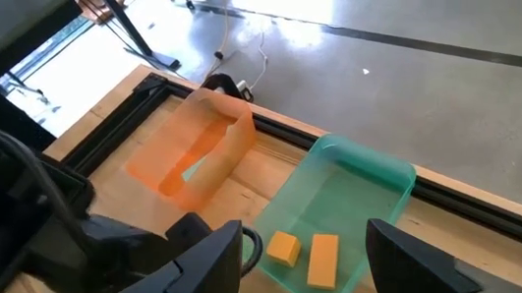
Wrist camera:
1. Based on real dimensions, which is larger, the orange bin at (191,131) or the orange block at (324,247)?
orange bin
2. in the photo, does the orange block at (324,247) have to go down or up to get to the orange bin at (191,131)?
up
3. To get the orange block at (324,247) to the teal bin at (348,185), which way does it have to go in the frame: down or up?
up
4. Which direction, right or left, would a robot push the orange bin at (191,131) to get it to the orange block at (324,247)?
right
